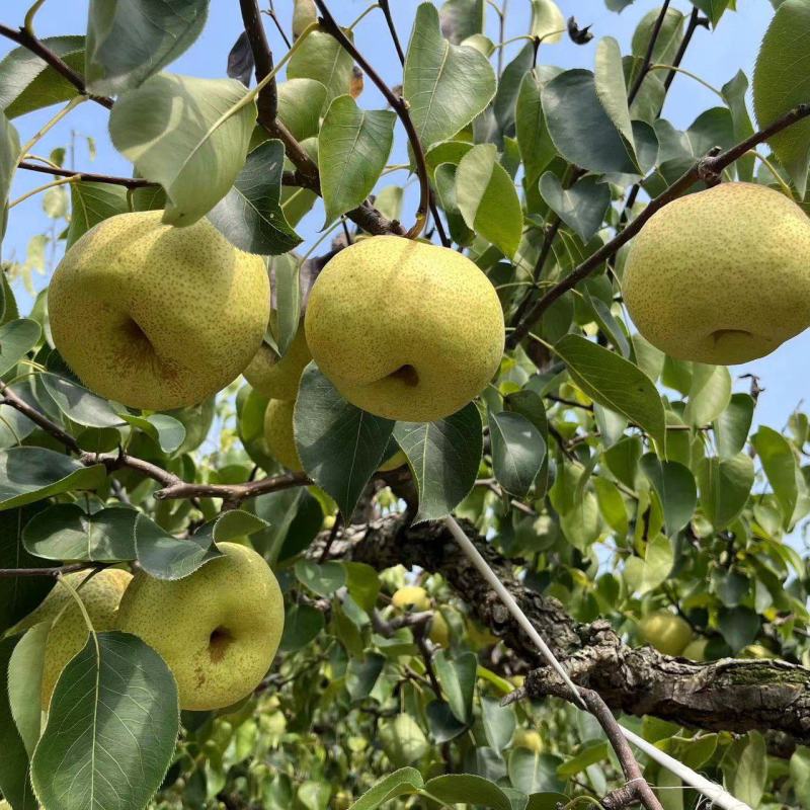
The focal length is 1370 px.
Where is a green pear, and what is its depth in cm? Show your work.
Position in the image: (157, 310)
Endpoints: (48, 304), (268, 316)
Size in pixels = √((268 − 48)² + (316 − 304)²) = 220 px
Real size ≈ 9.1 cm
Depth = focal length × real size / size in pixels = 1370 × 9.1 / 220 = 56.7 cm
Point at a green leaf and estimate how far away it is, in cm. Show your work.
Position in the image: (336, 439)
Endpoints: (308, 367), (352, 512)
Size in pixels = √((352 − 308)² + (512 − 367)²) = 152 px
Real size ≈ 7.4 cm
Depth = focal length × real size / size in pixels = 1370 × 7.4 / 152 = 66.7 cm
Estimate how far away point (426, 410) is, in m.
0.599
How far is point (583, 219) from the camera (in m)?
0.722
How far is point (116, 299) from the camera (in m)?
0.556
